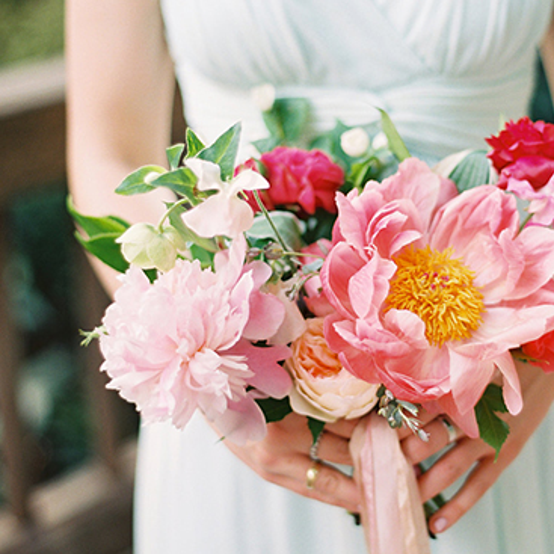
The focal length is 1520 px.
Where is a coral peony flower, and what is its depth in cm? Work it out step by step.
Position in the image: (437, 289)
Edge pixels: (373, 183), (512, 409)
Apparent size = sqrt((512 - 373)^2 + (409 - 183)^2) = 265 px
True size: about 16.0 cm
Depth = focal length * true size / apparent size = 1520 * 16.0 / 265 = 91.8 cm
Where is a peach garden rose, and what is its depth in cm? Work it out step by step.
Position in the image: (325, 379)
Edge pixels: (296, 340), (352, 417)
Apparent size = sqrt((352 - 296)^2 + (417 - 340)^2) = 95 px
True size: about 6.0 cm
Depth = focal length * true size / apparent size = 1520 * 6.0 / 95 = 96.0 cm
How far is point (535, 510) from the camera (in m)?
1.23
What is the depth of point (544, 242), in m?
0.92
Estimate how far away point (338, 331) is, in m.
0.91
